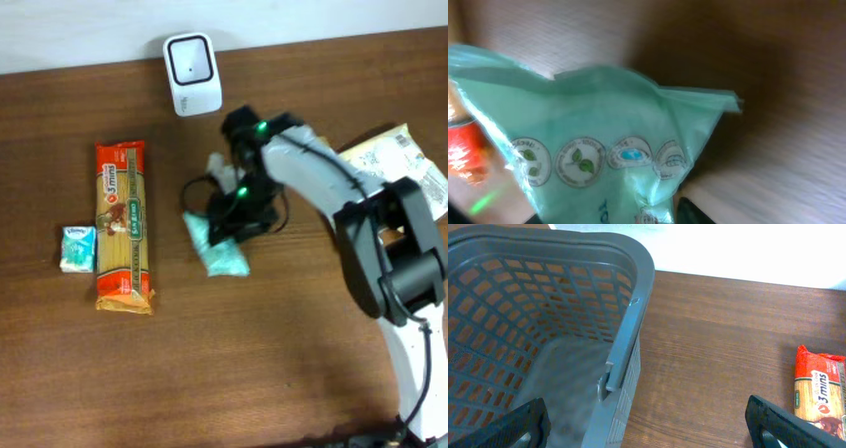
1. whats the distance to the green packet at 602,126 from the gripper fingers
I need it in centimetres. No need to be exact. Don't use digits.
four centimetres
